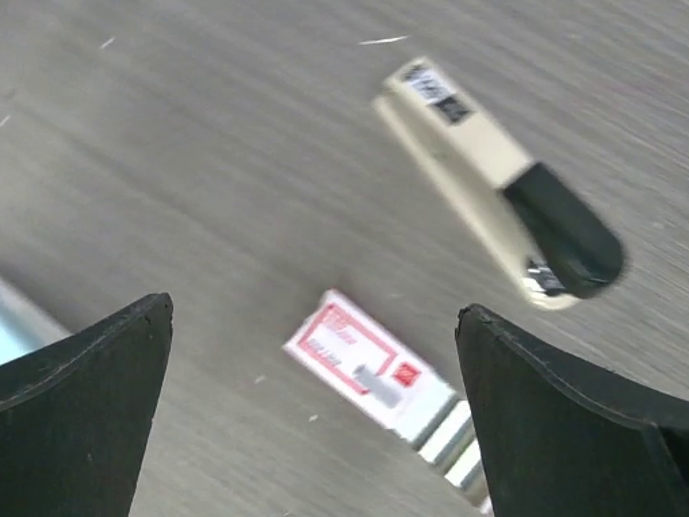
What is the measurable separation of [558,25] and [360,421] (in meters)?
0.251

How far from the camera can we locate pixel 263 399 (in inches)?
10.91

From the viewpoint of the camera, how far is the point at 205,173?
0.288 meters

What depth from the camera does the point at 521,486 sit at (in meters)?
0.104

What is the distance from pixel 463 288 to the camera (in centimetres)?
28.9

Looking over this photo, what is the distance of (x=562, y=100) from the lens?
304 mm

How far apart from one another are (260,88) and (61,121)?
0.113m

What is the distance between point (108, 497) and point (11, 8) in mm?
305

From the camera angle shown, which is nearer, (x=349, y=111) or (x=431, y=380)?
(x=431, y=380)

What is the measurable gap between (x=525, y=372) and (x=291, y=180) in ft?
0.687

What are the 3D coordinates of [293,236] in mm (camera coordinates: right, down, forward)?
(-28, -12, 287)

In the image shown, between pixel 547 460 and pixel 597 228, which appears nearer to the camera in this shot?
pixel 547 460

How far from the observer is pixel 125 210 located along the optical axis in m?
0.284

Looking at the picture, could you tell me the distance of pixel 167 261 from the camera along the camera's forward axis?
0.926 ft

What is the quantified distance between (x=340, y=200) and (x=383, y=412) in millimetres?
113

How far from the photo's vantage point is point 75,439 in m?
0.091

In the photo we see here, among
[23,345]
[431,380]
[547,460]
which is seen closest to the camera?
[547,460]

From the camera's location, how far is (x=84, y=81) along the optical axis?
0.953 ft

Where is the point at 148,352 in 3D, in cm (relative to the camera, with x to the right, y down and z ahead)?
(-4.9, 2.3, 13.0)

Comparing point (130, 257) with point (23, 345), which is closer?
point (23, 345)

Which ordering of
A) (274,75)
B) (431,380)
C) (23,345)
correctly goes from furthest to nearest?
(274,75), (431,380), (23,345)

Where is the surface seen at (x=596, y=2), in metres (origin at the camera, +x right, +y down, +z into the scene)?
(0.147, -0.150, 0.312)

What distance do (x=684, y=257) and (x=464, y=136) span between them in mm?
149
